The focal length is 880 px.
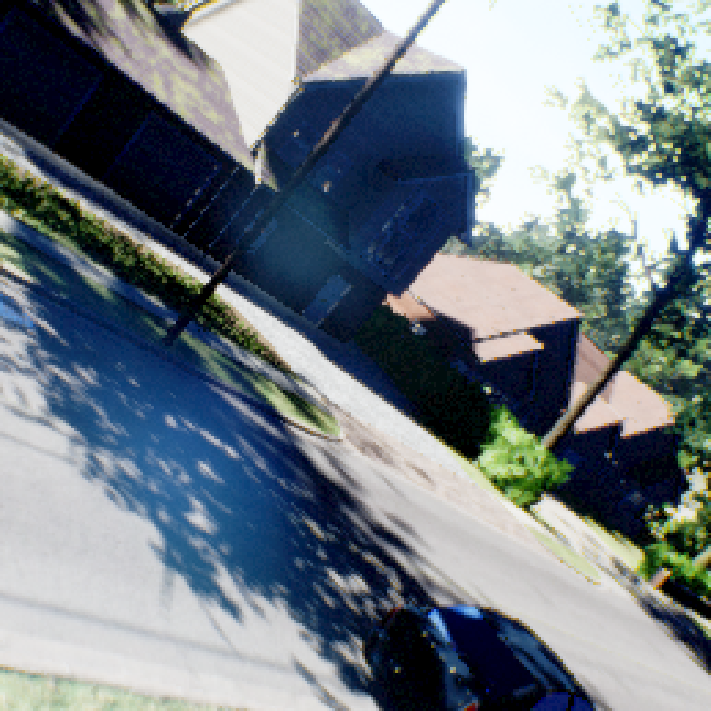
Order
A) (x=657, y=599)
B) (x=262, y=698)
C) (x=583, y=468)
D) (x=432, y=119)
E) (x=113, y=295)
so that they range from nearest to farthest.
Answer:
(x=262, y=698) < (x=113, y=295) < (x=432, y=119) < (x=657, y=599) < (x=583, y=468)

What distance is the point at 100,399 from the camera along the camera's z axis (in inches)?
505

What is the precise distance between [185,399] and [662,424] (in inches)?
1639

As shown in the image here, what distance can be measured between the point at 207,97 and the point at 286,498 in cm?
1976

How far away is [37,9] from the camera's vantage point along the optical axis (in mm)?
24759

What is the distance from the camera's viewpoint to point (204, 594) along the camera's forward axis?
10.2 m

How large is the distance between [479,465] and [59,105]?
20750 mm

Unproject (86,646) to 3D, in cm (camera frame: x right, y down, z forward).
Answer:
(-246, 263, 778)

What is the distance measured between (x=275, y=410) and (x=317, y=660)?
9041 mm

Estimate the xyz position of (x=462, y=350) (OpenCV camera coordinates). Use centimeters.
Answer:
(490, -33, 4304)

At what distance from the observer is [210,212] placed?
104 ft

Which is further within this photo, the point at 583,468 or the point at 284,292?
the point at 583,468

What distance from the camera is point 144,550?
32.9 ft

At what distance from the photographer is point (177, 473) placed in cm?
1264

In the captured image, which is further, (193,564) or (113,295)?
(113,295)

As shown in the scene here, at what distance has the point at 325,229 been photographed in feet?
109

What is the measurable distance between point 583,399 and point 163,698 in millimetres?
29002

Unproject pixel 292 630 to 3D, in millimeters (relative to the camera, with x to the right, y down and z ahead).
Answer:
(-850, 3462, 11194)

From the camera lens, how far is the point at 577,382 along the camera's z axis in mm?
52663

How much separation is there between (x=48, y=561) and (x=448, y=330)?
35896 millimetres

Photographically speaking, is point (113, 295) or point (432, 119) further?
point (432, 119)

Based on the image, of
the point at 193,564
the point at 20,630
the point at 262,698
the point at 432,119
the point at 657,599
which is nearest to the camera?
the point at 20,630

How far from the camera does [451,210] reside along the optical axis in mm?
36134
